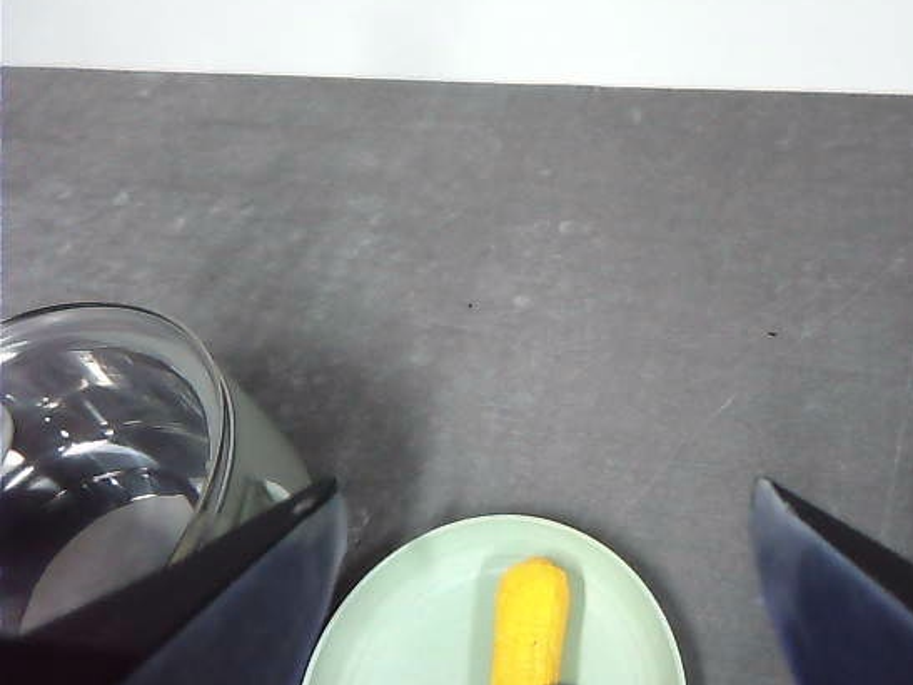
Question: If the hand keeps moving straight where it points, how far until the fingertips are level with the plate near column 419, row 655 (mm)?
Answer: Approximately 210 mm

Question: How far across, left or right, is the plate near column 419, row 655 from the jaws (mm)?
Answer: Left: 69 mm

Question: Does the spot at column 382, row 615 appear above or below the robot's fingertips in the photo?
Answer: Below

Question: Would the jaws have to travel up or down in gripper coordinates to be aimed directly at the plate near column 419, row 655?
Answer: Down

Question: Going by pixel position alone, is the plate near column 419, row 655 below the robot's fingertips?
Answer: Yes

